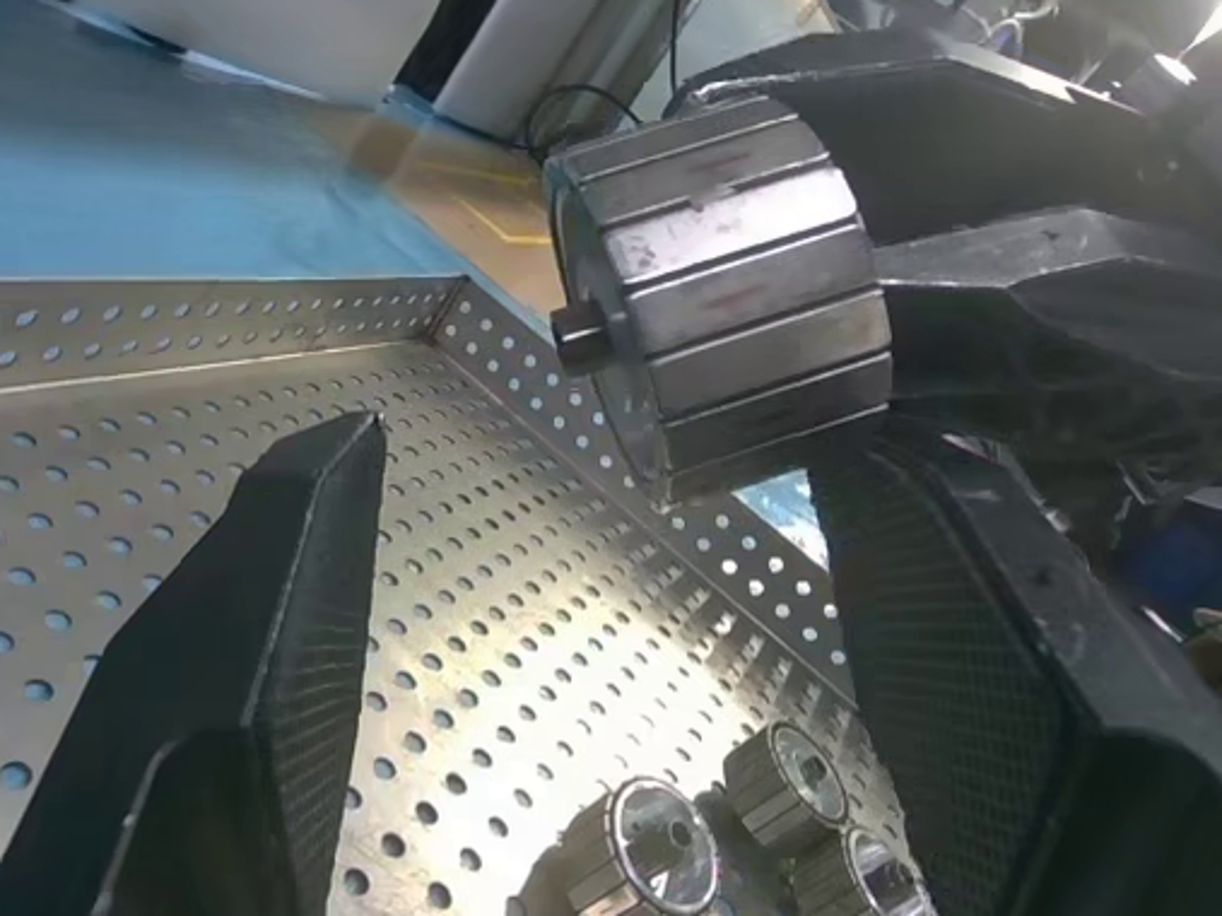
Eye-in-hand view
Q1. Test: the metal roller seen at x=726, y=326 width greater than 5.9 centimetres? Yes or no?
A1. No.

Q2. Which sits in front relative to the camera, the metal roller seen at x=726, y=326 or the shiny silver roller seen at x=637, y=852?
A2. The metal roller.

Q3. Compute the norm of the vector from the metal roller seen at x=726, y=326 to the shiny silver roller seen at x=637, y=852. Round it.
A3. 0.19 metres.

